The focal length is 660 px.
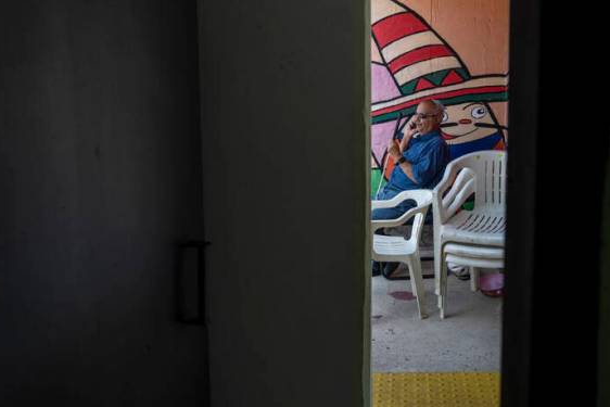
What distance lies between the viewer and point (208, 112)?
2.41 meters

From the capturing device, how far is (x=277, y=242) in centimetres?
249

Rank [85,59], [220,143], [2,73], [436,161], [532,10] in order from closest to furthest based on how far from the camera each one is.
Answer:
[532,10], [2,73], [85,59], [220,143], [436,161]

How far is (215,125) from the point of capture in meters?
2.42

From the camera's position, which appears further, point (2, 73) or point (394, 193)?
point (394, 193)

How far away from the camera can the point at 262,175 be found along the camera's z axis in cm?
244

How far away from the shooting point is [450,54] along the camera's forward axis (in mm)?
5568

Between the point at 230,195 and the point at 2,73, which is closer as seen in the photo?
the point at 2,73

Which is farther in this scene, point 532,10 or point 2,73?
point 2,73

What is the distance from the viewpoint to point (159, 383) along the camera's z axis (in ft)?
6.73

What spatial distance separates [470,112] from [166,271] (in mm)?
4223

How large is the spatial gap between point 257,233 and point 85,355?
0.95 m

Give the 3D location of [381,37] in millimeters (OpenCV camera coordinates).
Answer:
(667, -1444, 5615)

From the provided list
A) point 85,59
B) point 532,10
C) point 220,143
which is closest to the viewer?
point 532,10

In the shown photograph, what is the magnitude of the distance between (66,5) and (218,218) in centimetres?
117

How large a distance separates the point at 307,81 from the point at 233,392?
4.04 feet

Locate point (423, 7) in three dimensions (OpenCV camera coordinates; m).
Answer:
(1.02, -1.68, 5.49)

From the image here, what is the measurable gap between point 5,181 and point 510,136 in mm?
960

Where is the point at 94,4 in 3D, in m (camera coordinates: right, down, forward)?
(-0.50, -0.47, 1.56)

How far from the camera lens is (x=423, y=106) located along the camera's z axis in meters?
5.66

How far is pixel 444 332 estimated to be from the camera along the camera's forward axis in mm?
4524

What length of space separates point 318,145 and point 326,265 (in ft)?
1.48

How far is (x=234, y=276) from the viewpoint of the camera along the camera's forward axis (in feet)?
8.36
